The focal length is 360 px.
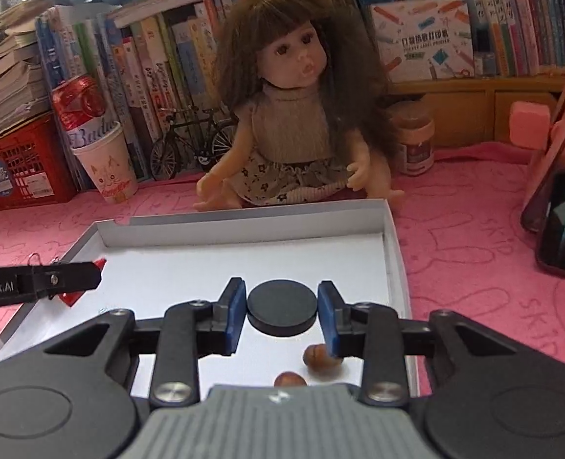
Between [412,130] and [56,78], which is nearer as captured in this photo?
[412,130]

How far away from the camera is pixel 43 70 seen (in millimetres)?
431

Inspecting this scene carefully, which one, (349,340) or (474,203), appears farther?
(474,203)

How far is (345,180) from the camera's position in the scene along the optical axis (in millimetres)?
361

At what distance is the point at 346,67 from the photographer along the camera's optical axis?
1.078 feet

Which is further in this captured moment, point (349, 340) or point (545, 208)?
point (545, 208)

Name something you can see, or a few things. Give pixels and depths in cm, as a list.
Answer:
- shallow white cardboard tray (398, 265): 23.1 cm
- doll (290, 119): 35.4 cm
- flat black round disc (282, 307): 14.5 cm

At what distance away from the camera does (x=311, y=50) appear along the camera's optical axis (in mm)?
312

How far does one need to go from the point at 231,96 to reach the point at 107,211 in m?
0.245

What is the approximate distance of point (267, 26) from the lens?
288 millimetres

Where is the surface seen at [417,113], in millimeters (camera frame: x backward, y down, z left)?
(-359, -123, -145)

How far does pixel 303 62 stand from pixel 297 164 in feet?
0.368

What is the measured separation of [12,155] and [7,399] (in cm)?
64.1

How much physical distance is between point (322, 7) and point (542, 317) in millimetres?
317

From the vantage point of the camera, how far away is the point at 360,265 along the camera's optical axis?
0.282 m

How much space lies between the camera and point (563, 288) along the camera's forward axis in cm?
20.9

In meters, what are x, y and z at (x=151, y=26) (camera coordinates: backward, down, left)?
(-0.417, -0.272, 0.179)

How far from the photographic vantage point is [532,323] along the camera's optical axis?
0.197m
